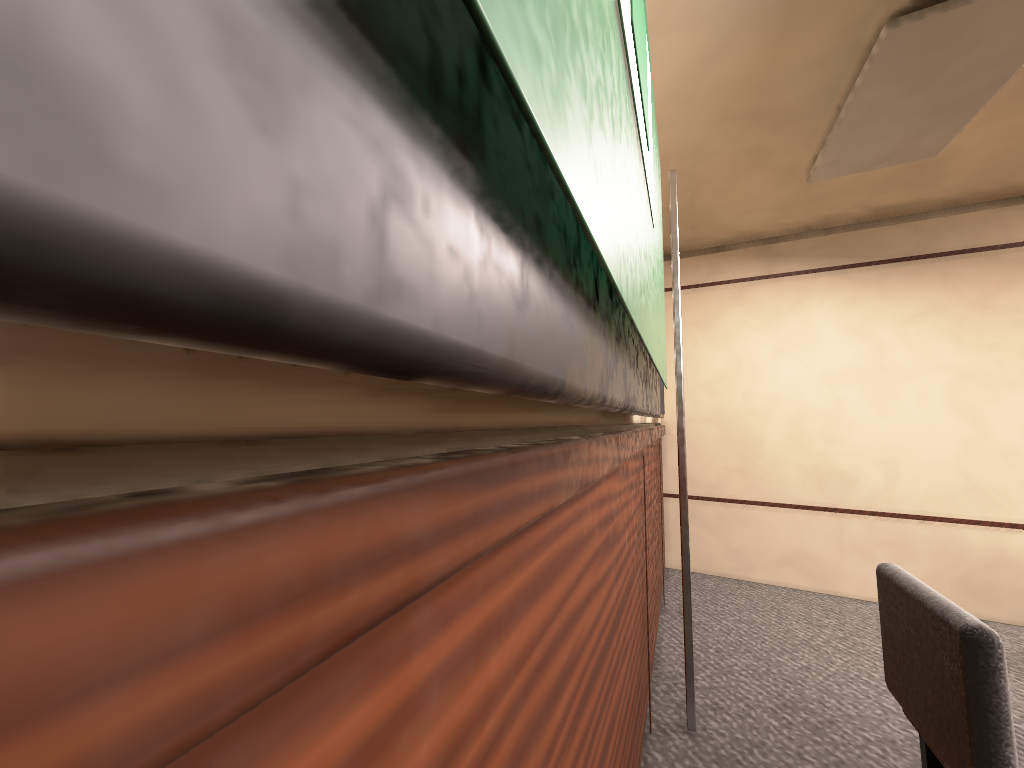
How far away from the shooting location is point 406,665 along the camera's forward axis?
30.1 cm

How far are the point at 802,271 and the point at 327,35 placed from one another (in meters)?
4.429

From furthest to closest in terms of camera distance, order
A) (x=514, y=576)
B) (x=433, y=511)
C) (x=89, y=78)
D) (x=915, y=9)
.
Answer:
(x=915, y=9)
(x=514, y=576)
(x=433, y=511)
(x=89, y=78)

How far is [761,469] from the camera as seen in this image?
3.431 m

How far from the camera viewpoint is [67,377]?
0.459 ft

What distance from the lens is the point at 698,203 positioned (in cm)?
309.4

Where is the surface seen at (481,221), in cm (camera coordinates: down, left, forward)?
(-8.5, 1.6, 19.2)

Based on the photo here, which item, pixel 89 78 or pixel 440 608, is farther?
pixel 440 608

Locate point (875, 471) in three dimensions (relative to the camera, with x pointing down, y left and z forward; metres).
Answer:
(0.738, -3.066, 3.094)

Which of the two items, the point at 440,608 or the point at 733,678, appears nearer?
the point at 440,608

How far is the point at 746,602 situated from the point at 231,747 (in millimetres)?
3843

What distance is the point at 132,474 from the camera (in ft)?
0.654

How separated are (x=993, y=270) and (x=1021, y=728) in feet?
11.289

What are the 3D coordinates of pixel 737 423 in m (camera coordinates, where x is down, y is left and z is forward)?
(0.382, -2.180, 3.546)

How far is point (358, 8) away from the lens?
12.0 centimetres

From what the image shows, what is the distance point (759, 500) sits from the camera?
341.5 centimetres

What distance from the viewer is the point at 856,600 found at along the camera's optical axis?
10.033 feet

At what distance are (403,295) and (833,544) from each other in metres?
4.369

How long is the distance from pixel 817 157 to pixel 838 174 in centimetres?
21.8

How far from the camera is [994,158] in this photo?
2.535 m

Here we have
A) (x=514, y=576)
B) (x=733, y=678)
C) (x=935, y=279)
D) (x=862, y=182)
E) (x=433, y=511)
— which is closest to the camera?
(x=433, y=511)

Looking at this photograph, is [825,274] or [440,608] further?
[825,274]

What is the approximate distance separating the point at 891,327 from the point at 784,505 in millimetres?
1774
